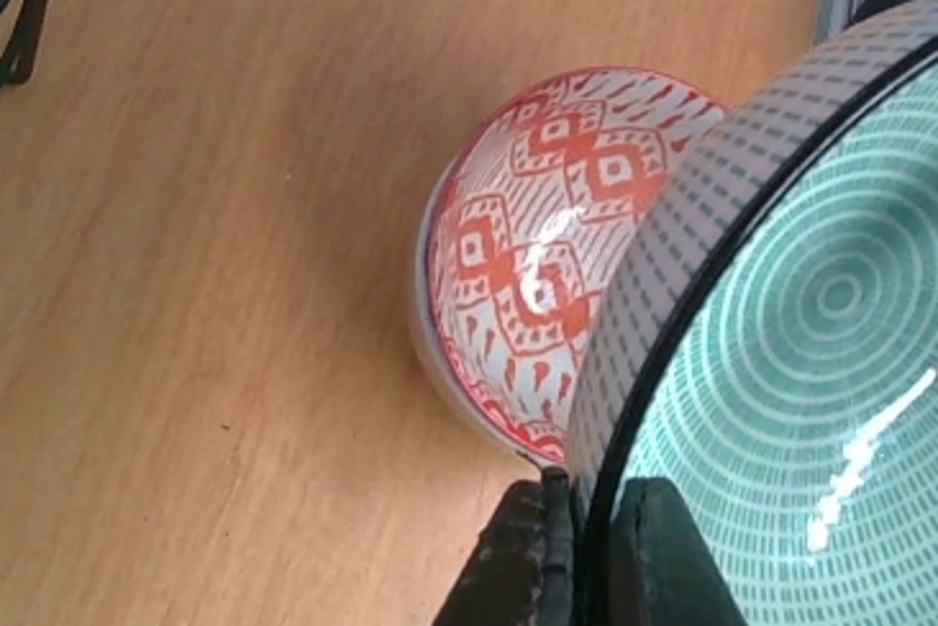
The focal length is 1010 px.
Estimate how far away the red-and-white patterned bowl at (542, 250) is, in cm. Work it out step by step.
Physical size ≈ 10.5 cm
Opposite edges: (461, 407), (615, 71)
Apparent size = √((615 − 461)² + (407 − 71)²) = 370 px
Depth = focal length × physical size / apparent size = 1010 × 10.5 / 370 = 28.7 cm
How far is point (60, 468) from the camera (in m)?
0.282
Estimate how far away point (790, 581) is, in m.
0.138
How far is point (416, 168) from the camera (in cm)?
35.9
